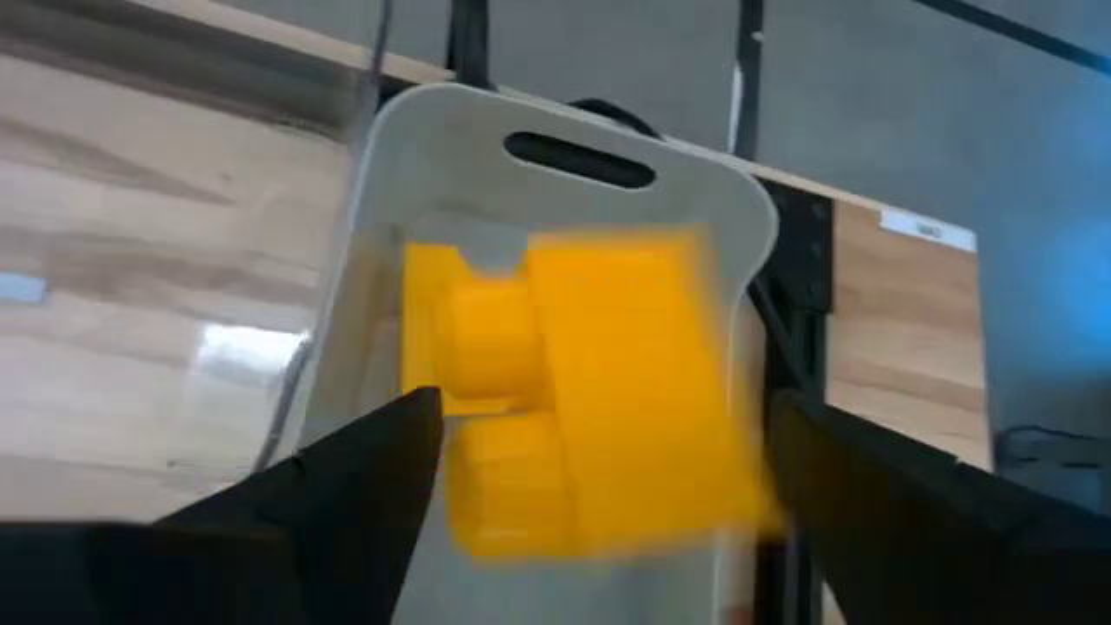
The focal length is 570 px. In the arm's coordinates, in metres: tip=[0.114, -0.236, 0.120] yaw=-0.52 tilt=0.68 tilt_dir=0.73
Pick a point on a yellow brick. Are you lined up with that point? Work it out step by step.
Yellow brick: at (582, 396)
Going straight down, the gripper lands at: (590, 416)
Offset right in the image ≈ -0.002 m
Offset up in the image ≈ 0.005 m
Image right, in the arm's axes = (cos(yaw), sin(yaw)) = (cos(-0.52), sin(-0.52)) = (0.868, -0.497)
Image up, in the arm's axes = (-sin(yaw), cos(yaw)) = (0.497, 0.868)
Move = offset right · image right + offset up · image up = -0.002 · (0.868, -0.497) + 0.005 · (0.497, 0.868) = (0.001, 0.005) m
Goal = tip + move = (0.114, -0.236) + (0.001, 0.005) = (0.115, -0.231) m
Length of the move = √(0.001² + 0.005²) = 0.005 m
Lined up (within 0.02 m)? 0.005 < 0.02, so yes
